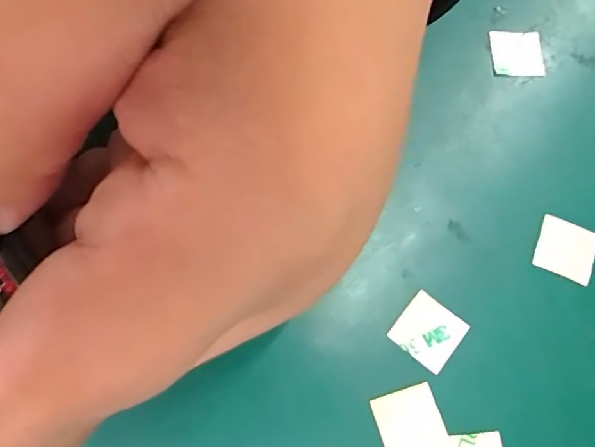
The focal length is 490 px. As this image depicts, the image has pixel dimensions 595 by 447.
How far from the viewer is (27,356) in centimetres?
5.9

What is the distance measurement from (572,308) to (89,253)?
0.12 metres

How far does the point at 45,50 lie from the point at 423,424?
11.1cm

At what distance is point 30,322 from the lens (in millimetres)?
60

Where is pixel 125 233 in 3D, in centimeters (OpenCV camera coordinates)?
(-2.1, 0.1, 5.9)

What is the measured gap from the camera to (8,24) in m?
0.06

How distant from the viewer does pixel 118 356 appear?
0.196 feet

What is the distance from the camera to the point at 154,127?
0.201 feet

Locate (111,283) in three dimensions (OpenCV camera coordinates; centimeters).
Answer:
(-2.3, 0.7, 5.9)

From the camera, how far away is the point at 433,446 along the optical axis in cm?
12.0

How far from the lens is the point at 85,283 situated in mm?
59

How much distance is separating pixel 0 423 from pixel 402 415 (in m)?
0.09

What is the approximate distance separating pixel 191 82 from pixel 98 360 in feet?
0.12

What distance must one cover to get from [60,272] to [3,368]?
1.4 centimetres

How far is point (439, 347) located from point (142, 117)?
0.312ft

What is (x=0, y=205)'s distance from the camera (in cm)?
7.8

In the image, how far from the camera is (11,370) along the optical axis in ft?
0.20

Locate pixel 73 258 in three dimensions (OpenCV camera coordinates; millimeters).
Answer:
(-28, 4, 61)
